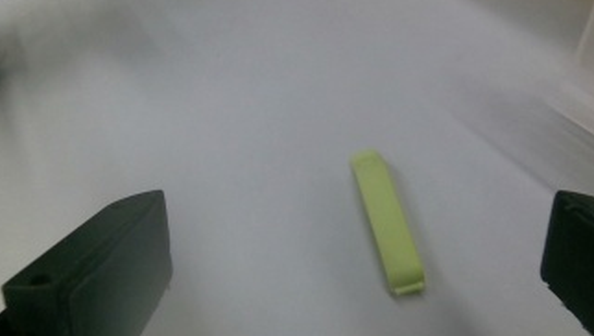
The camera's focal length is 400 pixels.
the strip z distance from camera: 0.15 metres
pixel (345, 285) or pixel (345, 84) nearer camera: pixel (345, 285)
